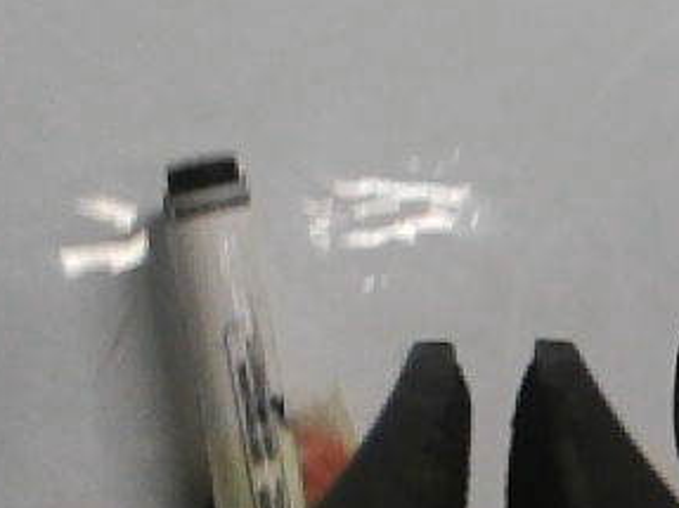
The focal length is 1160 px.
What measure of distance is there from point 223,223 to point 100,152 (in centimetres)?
3.2

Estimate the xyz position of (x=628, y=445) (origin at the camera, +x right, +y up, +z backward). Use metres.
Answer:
(0.023, -0.015, -0.093)

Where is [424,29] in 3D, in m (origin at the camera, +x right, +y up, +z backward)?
(0.017, 0.047, -0.242)

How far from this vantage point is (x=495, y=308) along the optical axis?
0.251 metres

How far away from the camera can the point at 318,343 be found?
9.48 inches

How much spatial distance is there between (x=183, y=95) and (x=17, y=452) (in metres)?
0.071

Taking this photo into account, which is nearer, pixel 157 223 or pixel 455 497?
pixel 455 497

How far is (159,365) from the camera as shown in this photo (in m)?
0.233

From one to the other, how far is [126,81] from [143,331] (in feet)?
0.156

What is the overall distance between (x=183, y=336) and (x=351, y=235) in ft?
0.124

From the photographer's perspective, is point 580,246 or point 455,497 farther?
point 580,246

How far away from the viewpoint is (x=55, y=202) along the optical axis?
0.740ft

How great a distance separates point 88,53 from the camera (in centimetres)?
22.5

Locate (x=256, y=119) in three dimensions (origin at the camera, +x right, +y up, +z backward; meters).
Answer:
(-0.016, 0.027, -0.234)

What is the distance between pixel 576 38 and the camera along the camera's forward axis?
25.1cm

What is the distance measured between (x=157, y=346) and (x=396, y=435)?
0.143m

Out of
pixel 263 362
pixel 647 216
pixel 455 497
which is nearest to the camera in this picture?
pixel 455 497

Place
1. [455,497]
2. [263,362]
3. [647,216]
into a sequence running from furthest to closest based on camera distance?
[647,216] > [263,362] > [455,497]

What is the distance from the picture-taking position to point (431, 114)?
0.800ft

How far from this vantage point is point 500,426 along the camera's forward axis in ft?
0.829

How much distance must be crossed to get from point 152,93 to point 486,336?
0.085 m

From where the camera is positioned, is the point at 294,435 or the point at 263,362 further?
the point at 294,435

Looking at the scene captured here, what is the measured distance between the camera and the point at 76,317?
8.98 inches
